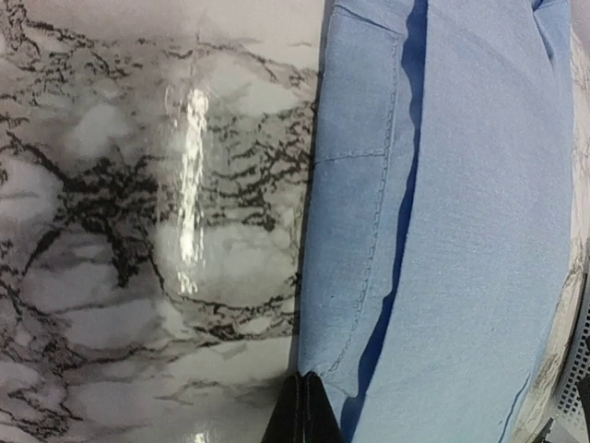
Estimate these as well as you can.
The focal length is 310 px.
**Question:** camera to the surface at (334,17) distance pls
I need it in inches. Roughly is fine.
**Answer:** 3 inches

**Question:** What is the distance between the camera and the surface at (393,74) in inches? Roughly is fine.
**Answer:** 4 inches

**Question:** Say the depth of the surface at (399,203). I need it in inches. Roughly is fine.
**Answer:** 4 inches

**Question:** Distance of the surface at (393,74) relative to the surface at (99,226) in inches? Roughly is fine.
**Answer:** 4 inches

